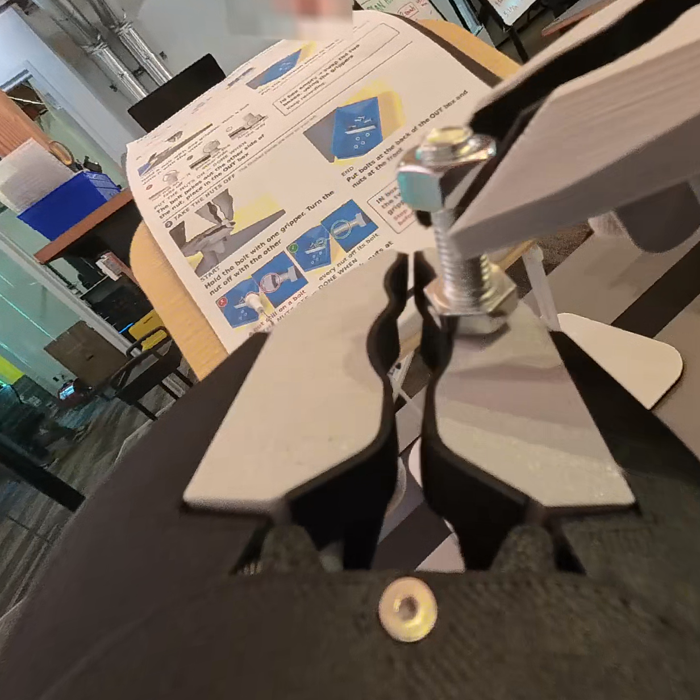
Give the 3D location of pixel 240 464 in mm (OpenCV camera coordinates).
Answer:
(-15, 16, 74)

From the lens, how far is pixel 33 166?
4.249ft

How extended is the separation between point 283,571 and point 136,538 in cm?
2.1

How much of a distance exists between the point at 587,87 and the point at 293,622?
0.250 feet

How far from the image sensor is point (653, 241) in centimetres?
10.8

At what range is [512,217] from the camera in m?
0.064

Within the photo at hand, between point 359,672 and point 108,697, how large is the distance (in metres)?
0.023

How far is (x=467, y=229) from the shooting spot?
6.7cm

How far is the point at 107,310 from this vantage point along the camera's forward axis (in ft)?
13.378

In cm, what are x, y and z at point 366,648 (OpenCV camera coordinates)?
(0.2, 2.9, 5.1)

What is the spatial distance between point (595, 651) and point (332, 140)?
36.7cm

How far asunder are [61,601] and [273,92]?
16.95 inches

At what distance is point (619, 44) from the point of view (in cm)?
7.6

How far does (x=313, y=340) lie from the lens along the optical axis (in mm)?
94

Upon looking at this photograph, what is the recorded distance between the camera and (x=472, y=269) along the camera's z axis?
0.083m

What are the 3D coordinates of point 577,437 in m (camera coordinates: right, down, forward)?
(0.037, 0.013, 0.070)

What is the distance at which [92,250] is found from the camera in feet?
4.947
